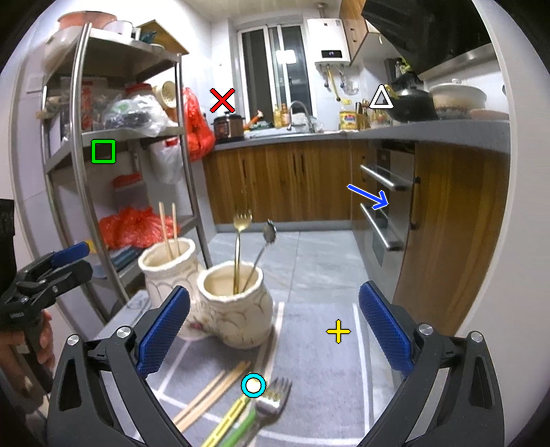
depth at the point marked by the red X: 1801 millimetres
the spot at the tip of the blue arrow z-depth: 769 millimetres
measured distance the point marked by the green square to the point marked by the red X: 1462 millimetres
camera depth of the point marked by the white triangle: 1448 millimetres
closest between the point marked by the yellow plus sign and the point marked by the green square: the point marked by the yellow plus sign
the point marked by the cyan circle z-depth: 192 millimetres
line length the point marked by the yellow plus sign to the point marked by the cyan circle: 137 millimetres
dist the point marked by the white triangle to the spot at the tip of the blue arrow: 1361 millimetres
